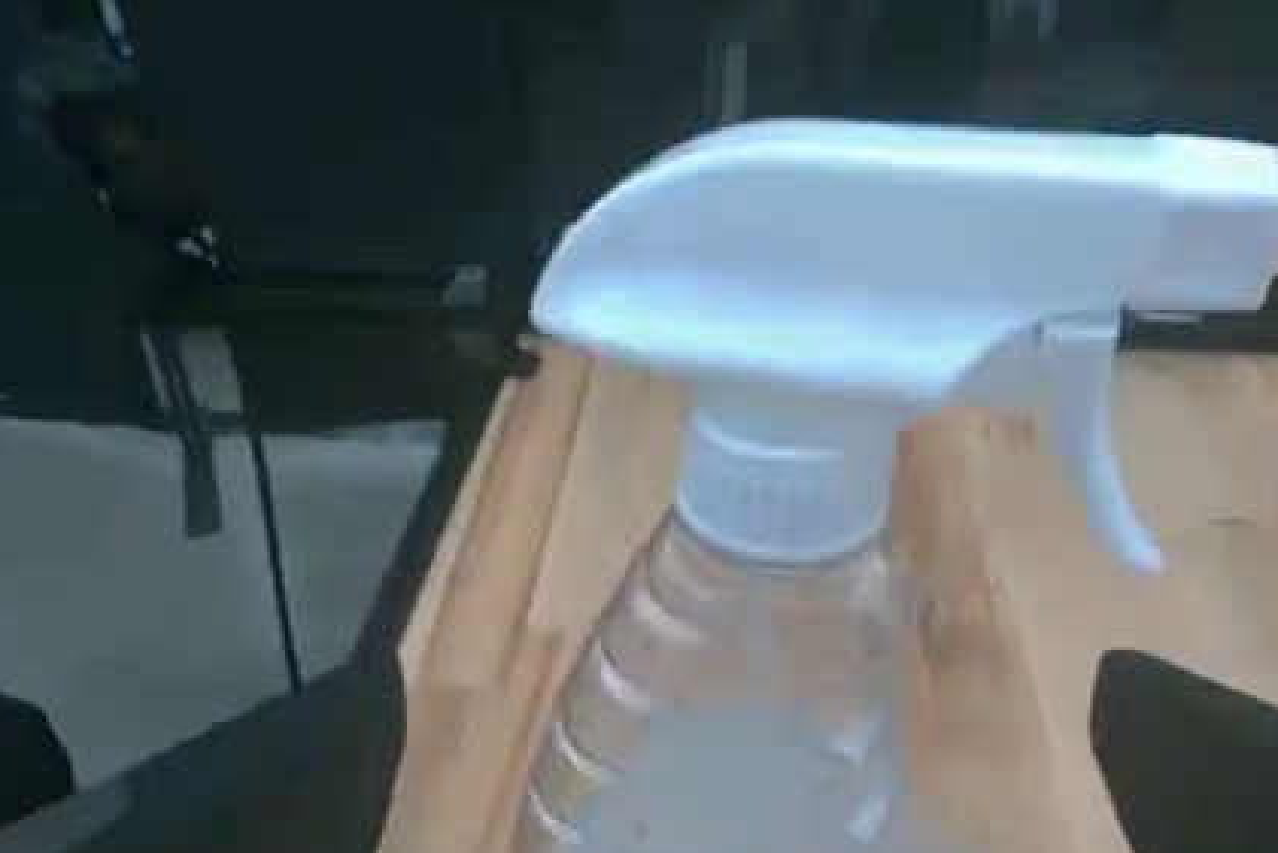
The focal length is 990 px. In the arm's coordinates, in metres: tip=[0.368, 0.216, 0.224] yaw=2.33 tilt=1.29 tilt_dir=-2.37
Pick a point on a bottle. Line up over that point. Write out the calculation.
Bottle: at (863, 271)
Spot straight below the gripper: below the image
Error right in the image ≈ 0.021 m
Error up in the image ≈ 0.052 m
Image right, in the arm's axes = (cos(yaw), sin(yaw)) = (cos(2.33), sin(2.33)) = (-0.688, 0.725)
Image up, in the arm's axes = (-sin(yaw), cos(yaw)) = (-0.725, -0.688)
Move = error right × image right + error up × image up = 0.021 × (-0.688, 0.725) + 0.052 × (-0.725, -0.688) = (-0.052, -0.021) m
Target = tip + move = (0.368, 0.216) + (-0.052, -0.021) = (0.316, 0.195) m
Length of the move = √((-0.052)² + (-0.021)²) = 0.056 m
Lined up before the move (within 0.02 m)? 0.056 ≥ 0.02, so no
